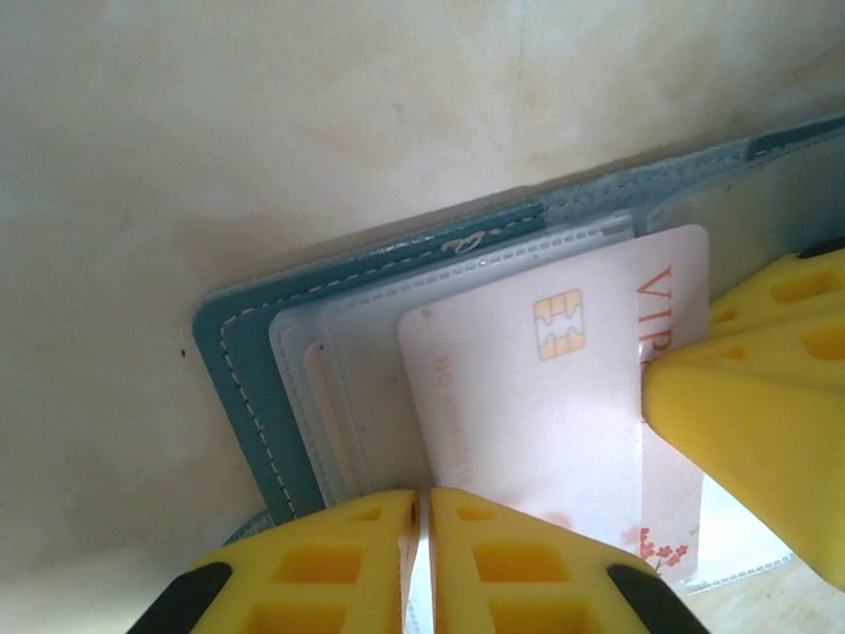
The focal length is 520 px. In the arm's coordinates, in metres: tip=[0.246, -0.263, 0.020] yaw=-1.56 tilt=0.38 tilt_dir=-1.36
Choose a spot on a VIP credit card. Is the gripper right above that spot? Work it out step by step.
VIP credit card: pixel (528, 423)
Spot straight below the gripper: (402, 482)
Error right in the picture: about 0.020 m
Error up in the picture: about 0.016 m
Picture right, in the arm's axes = (cos(yaw), sin(yaw)) = (cos(-1.56), sin(-1.56)) = (0.011, -1.000)
Picture up, in the arm's axes = (-sin(yaw), cos(yaw)) = (1.000, 0.011)
Move = error right * picture right + error up * picture up = 0.020 * (0.011, -1.000) + 0.016 * (1.000, 0.011) = (0.016, -0.020) m
New position = tip + move = (0.246, -0.263) + (0.016, -0.020) = (0.262, -0.283) m
Distance to move = sqrt(0.016^2 + (-0.020)^2) = 0.026 m
Lined up (within 0.02 m)? 0.026 >= 0.02, so no
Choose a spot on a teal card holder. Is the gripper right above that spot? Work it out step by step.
Teal card holder: pixel (239, 371)
Spot straight below the gripper: (402, 482)
Error right in the picture: about -0.027 m
Error up in the picture: about 0.031 m
Picture right, in the arm's axes = (cos(yaw), sin(yaw)) = (cos(-1.56), sin(-1.56)) = (0.011, -1.000)
Picture up, in the arm's axes = (-sin(yaw), cos(yaw)) = (1.000, 0.011)
Move = error right * picture right + error up * picture up = -0.027 * (0.011, -1.000) + 0.031 * (1.000, 0.011) = (0.031, 0.027) m
New position = tip + move = (0.246, -0.263) + (0.031, 0.027) = (0.277, -0.236) m
Distance to move = sqrt(0.031^2 + 0.027^2) = 0.041 m
Lined up (within 0.02 m)? 0.041 >= 0.02, so no
